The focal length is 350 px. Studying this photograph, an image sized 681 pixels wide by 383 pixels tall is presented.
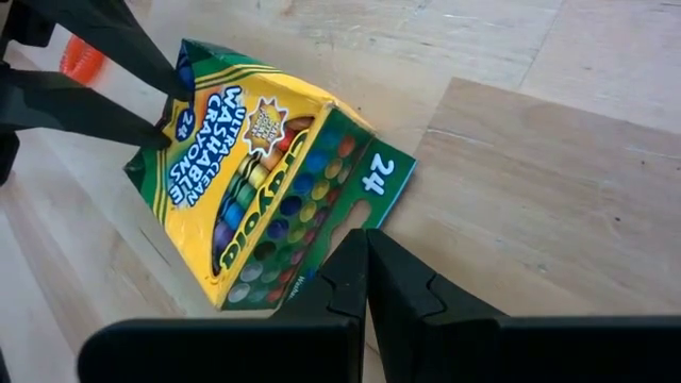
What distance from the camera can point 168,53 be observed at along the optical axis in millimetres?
206

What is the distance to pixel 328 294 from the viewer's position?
0.065 m

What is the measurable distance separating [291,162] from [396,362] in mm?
62

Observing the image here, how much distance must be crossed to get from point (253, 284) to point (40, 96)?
118mm

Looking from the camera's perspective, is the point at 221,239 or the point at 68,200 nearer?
the point at 221,239

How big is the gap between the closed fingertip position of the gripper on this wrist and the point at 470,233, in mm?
30

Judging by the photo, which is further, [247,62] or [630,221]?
[247,62]

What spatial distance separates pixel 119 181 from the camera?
0.210 m

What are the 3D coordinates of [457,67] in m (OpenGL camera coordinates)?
(0.038, 0.039, -0.110)

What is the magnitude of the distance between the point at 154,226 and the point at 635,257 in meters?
0.195

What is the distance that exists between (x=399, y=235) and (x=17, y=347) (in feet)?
0.963

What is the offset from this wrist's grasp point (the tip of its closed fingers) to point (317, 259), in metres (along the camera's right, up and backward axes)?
(-0.018, -0.006, -0.013)

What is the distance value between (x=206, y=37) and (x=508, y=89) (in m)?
0.159

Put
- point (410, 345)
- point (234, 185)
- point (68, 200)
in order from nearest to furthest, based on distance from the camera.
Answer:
point (410, 345) < point (234, 185) < point (68, 200)

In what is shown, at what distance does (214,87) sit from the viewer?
13.9 cm

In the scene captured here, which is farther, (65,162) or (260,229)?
(65,162)

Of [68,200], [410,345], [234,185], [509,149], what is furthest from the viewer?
[68,200]

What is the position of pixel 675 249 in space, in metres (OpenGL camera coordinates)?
(0.075, -0.013, -0.076)

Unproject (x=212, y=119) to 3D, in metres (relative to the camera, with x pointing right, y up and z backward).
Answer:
(-0.050, 0.028, -0.138)

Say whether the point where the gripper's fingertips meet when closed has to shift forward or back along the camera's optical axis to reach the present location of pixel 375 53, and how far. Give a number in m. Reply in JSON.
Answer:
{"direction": "forward", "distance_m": 0.019}

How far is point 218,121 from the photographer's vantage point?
0.444 ft

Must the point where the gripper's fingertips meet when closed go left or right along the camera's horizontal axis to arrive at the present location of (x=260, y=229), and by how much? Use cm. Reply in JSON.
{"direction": "left", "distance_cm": 3.4}

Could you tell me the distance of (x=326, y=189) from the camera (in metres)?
0.114

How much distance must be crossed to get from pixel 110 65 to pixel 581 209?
0.290m

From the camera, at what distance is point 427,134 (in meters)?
0.111

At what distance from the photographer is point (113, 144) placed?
223mm

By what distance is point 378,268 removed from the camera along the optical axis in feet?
0.271
